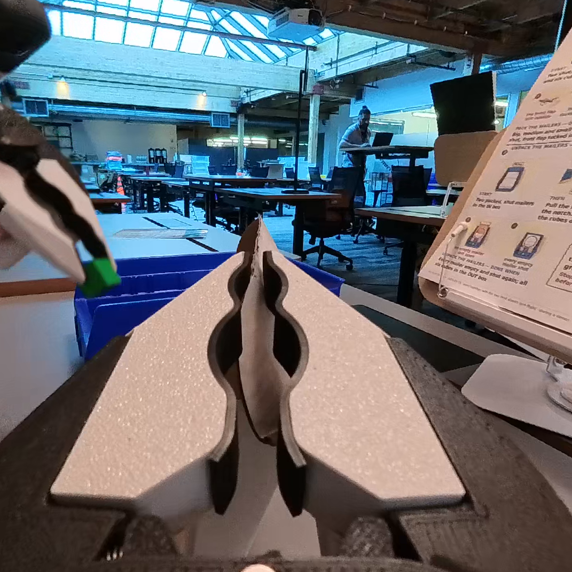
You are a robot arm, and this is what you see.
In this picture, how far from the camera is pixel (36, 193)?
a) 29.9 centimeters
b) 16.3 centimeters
a
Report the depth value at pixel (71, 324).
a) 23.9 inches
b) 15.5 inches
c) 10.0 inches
a
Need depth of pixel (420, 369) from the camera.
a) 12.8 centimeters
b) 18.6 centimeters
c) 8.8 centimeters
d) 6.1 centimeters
c
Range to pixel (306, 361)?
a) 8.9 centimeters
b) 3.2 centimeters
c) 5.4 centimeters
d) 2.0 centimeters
a
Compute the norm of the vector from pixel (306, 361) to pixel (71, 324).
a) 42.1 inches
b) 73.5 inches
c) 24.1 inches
c
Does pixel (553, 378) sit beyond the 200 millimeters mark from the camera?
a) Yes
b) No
a
